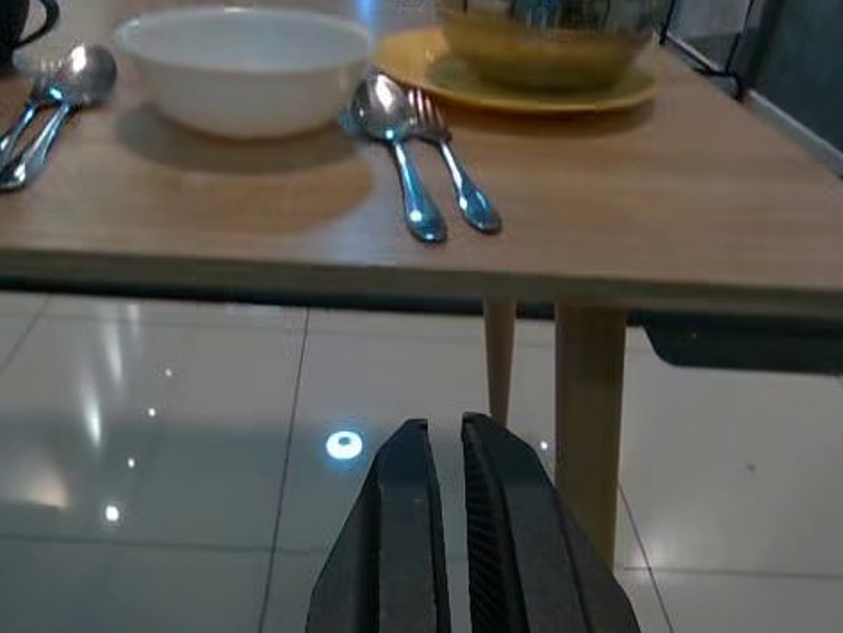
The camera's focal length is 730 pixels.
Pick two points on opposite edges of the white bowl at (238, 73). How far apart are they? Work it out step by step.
Physical size ≈ 12.4 cm
Opposite edges: (141, 73), (364, 73)
Apparent size = 364 - 141 = 223 px
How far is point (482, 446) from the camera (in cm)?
9.0
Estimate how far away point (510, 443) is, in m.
0.09
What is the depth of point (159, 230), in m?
0.34
